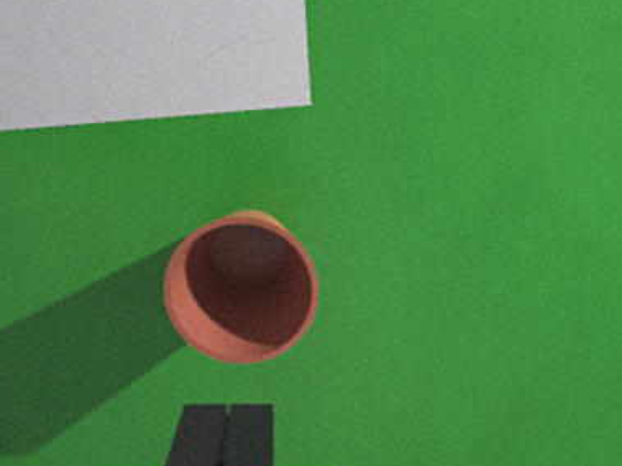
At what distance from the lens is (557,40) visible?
0.294m

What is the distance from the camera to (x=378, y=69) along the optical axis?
0.290 metres

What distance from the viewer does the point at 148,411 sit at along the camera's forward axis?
1.070 ft

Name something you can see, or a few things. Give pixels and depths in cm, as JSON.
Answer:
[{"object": "cup", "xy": [242, 287], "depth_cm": 30.6}]

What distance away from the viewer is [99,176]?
0.955ft

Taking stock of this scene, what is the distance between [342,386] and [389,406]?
3.4 centimetres

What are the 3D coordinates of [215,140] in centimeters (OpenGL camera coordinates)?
(-5.4, 5.2, -29.2)

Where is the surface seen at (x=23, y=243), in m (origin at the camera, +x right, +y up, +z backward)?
(-0.170, -0.006, -0.296)

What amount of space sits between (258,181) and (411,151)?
0.089m

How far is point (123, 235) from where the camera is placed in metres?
0.300

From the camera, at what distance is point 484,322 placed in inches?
12.93

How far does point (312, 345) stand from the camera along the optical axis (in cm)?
32.4

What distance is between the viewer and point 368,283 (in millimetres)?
317

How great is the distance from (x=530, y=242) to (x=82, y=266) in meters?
0.269
